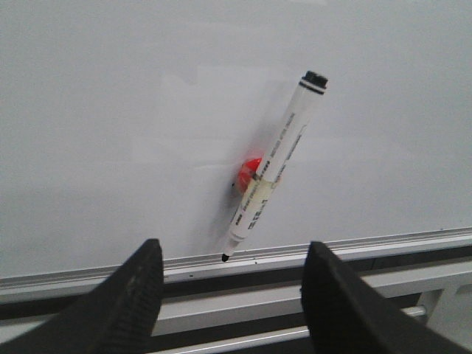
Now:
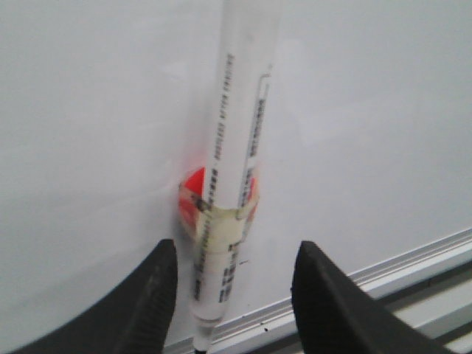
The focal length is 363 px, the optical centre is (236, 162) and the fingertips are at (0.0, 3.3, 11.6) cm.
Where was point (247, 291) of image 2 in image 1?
[253, 235]
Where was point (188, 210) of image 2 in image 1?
[244, 178]
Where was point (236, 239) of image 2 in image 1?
[267, 198]
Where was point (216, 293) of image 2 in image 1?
[248, 223]
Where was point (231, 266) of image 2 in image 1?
[260, 211]
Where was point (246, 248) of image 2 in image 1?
[267, 205]
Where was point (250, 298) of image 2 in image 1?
[253, 239]
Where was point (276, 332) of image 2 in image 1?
[261, 266]
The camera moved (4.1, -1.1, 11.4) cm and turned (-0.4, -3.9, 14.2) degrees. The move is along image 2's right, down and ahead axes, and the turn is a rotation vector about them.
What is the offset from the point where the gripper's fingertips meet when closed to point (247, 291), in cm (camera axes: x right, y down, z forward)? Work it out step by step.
Match in image 1: (253, 235)
Lens distortion: small
Corrected for the turn = (253, 235) rotated by (0.4, 3.9, -14.2) degrees = (295, 223)
Parallax in y = 223 - 291 = -68 px
Pixels from centre = 223 - 162 = 61 px
Depth = (focal length · move down - pixels from centre · move ahead) / parallax = (363 · (-1.1) - 61 · 11.4) / (-68) = (-399.3 - 695.4) / (-68) = -1094.7 / (-68) = 16.1 cm
Right of the camera = (x - centre x) · depth / focal length = (247 - 236) · 16.1 / 363 = 0.5 cm
Down from the camera = (y - centre y) · depth / focal length = (291 - 162) · 16.1 / 363 = 5.7 cm
Offset = (right, down, depth) - fingertips = (0.5, 5.7, 16.1) - (0.0, 3.3, 11.6) = (0.5, 2.4, 4.5) cm
Between the fingers? no
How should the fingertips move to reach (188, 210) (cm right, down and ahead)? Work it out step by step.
Match in image 1: (244, 178)
Lens distortion: small
Corrected for the turn = (244, 178) rotated by (0.4, 3.9, -14.2) degrees = (272, 170)
Parallax in x = 272 - 188 = 84 px
Pixels from centre = 272 - 236 = 36 px
Depth = (focal length · move right - pixels from centre · move ahead) / parallax = (363 · 4.1 - 36 · 11.4) / 84 = (1488.3 - 410.4) / 84 = 1077.9 / 84 = 12.8 cm
Right of the camera = (x - centre x) · depth / focal length = (188 - 236) · 12.8 / 363 = -1.7 cm
Down from the camera = (y - centre y) · depth / focal length = (210 - 162) · 12.8 / 363 = 1.7 cm
Offset = (right, down, depth) - fingertips = (-1.7, 1.7, 12.8) - (0.0, 3.3, 11.6) = (-1.7, -1.6, 1.2) cm
Between the fingers? no
